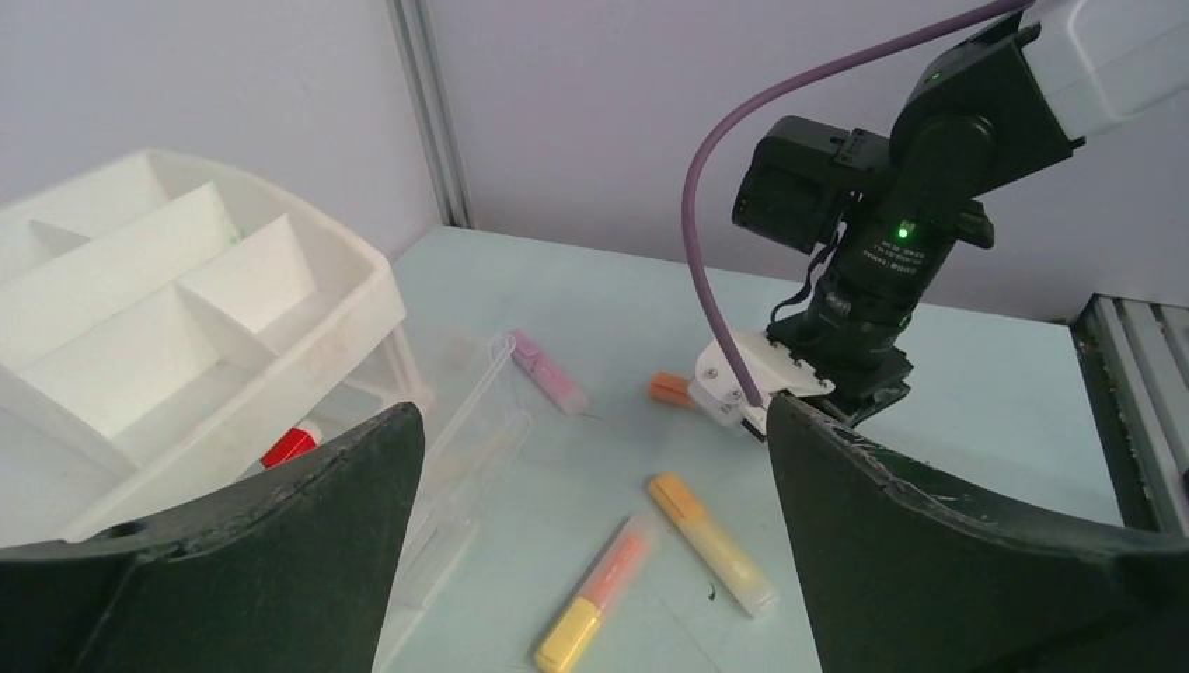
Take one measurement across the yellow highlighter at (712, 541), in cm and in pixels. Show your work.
Actual size ≈ 11.0 cm
Opposite edges: (658, 476), (765, 606)
Apparent size = √((765 - 658)² + (606 - 476)²) = 168 px
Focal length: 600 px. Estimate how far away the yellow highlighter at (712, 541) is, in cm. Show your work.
Distance = focal length × actual size / apparent size = 600 × 11.0 / 168 = 39.3 cm
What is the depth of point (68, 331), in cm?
26.4
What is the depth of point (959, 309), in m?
0.58
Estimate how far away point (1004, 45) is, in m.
0.24
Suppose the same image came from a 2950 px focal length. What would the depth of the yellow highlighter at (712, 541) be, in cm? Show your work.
Distance = focal length × actual size / apparent size = 2950 × 11.0 / 168 = 193.2 cm
